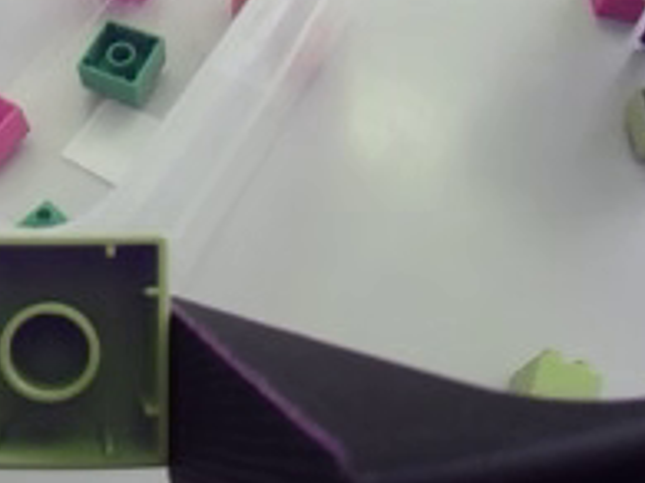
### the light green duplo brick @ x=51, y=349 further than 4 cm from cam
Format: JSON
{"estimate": true}

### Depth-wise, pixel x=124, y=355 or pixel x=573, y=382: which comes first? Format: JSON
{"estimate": "pixel x=124, y=355"}

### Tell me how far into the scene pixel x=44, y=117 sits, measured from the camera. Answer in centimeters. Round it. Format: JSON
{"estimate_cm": 34}

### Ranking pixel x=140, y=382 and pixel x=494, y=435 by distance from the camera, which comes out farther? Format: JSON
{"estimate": "pixel x=140, y=382"}

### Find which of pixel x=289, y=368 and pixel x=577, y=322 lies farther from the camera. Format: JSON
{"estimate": "pixel x=577, y=322"}

